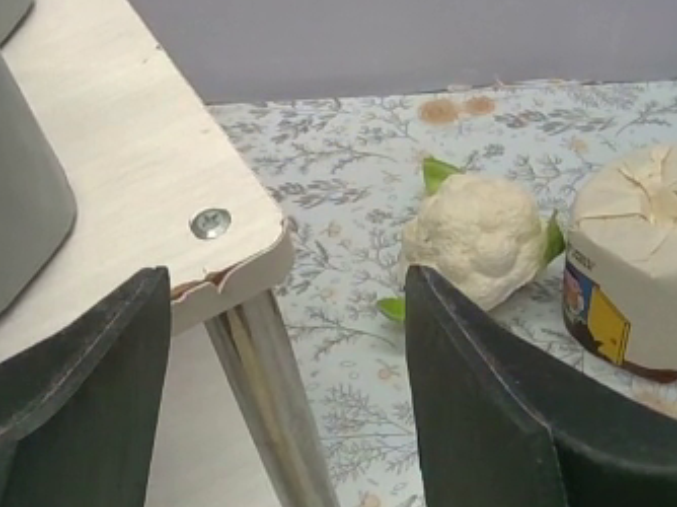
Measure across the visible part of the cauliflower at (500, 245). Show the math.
Real size: about 9.7 cm
Endpoints: (415, 219), (547, 260)
Size in pixels = sqrt((547 - 415)^2 + (260 - 219)^2) = 138 px
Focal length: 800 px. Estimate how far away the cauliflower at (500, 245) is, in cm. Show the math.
Depth = focal length * real size / size in pixels = 800 * 9.7 / 138 = 56.2 cm
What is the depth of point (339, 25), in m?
0.782
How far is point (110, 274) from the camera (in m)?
0.223
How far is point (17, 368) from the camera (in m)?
0.095
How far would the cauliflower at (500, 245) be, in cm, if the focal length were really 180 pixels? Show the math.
Depth = focal length * real size / size in pixels = 180 * 9.7 / 138 = 12.7 cm
